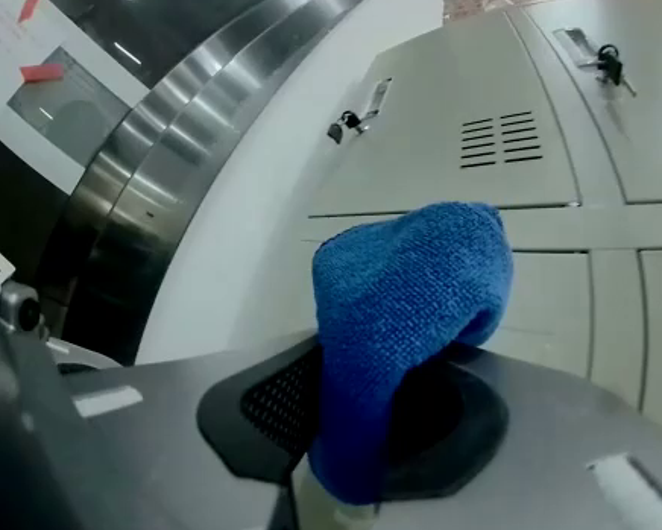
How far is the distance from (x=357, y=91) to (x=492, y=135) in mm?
307

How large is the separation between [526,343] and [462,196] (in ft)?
0.360

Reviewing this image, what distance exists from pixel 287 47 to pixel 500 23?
35.0 centimetres

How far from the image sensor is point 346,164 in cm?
26.6

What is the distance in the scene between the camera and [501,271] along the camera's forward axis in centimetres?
7.1

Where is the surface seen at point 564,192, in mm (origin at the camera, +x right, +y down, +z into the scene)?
(149, -40, 98)

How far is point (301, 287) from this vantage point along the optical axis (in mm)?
232

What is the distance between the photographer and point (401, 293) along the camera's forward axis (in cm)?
7.3

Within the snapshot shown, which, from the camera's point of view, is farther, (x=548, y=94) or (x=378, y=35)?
(x=378, y=35)

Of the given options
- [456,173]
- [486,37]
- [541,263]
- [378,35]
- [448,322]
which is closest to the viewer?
[448,322]

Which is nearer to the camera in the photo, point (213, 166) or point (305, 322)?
point (305, 322)

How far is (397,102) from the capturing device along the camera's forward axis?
0.826 feet

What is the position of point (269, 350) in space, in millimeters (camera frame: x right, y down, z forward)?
(-26, 36, 98)

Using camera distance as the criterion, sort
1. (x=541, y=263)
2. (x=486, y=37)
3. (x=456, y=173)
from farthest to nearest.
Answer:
(x=486, y=37) → (x=456, y=173) → (x=541, y=263)

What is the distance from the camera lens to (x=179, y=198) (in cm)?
21.4

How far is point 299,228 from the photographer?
0.274 metres

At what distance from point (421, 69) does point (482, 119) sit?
186 millimetres

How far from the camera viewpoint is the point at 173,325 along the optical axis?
254 millimetres

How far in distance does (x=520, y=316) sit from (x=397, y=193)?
140 millimetres

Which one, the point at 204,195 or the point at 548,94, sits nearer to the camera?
the point at 548,94

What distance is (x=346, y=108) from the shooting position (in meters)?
0.384

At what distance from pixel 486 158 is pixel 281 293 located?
0.234 m

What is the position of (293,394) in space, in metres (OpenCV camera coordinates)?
(-0.015, 0.049, 0.085)
